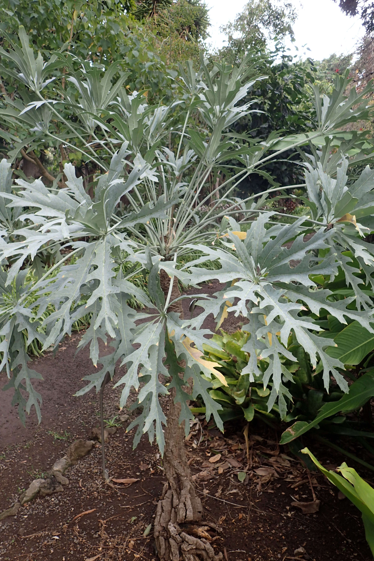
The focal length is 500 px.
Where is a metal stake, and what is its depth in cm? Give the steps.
Pixel: (102, 422)
Opposite edges: (105, 374), (105, 479)
Apparent span = 479 − 374 = 105 px
Real span ≈ 38.7 cm
Distance from the camera = focal length × real span / apparent span = 500 × 38.7 / 105 = 184.3 cm
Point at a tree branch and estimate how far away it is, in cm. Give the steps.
Pixel: (40, 166)
Opposite edges: (21, 148), (63, 187)
Apparent span = √((63 − 21)² + (187 − 148)²) = 57 px
Real span ≈ 35.3 cm
Distance from the camera = focal length × real span / apparent span = 500 × 35.3 / 57 = 309.6 cm
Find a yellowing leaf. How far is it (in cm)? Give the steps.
Pixel: (202, 361)
Opposite edges: (183, 340), (226, 383)
Apparent span = √((226 − 183)² + (383 − 340)²) = 61 px
Real span ≈ 18.0 cm
Distance from the camera = focal length × real span / apparent span = 500 × 18.0 / 61 = 147.5 cm
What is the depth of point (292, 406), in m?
2.375
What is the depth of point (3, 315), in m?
1.524
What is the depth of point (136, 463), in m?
2.325
